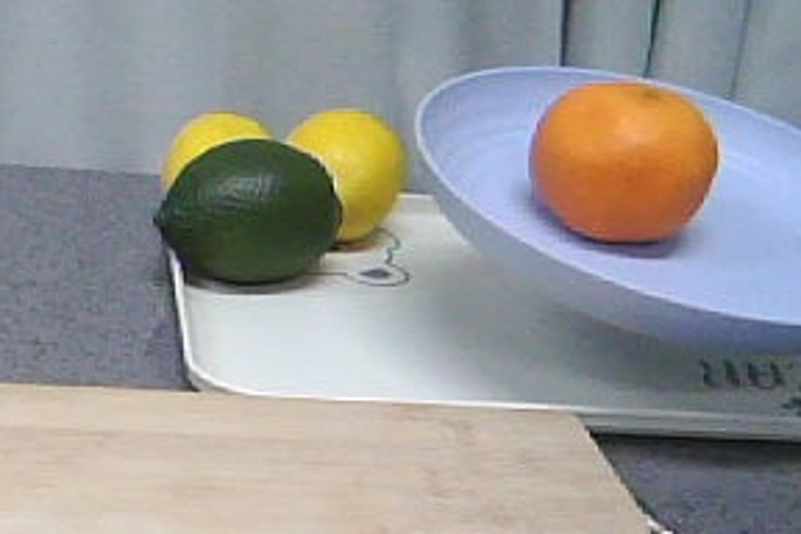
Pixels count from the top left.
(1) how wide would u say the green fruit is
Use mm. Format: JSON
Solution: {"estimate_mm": 86}
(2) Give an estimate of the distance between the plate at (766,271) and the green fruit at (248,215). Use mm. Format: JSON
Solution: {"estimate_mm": 225}
